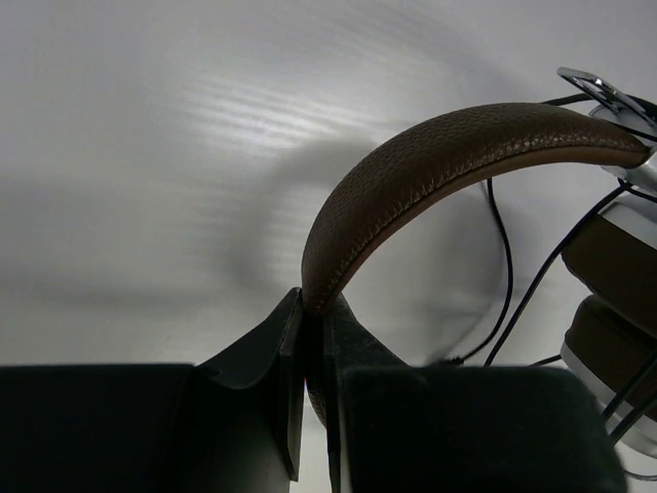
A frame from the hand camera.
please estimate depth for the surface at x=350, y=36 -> Somewhere near 17.2 centimeters.
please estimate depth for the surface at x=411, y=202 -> Somewhere near 10.4 centimeters.
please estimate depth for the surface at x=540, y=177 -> Somewhere near 23.2 centimeters.
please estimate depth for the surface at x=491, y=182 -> Somewhere near 21.7 centimeters.
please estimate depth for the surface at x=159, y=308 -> Somewhere near 16.0 centimeters.
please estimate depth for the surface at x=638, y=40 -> Somewhere near 24.4 centimeters.
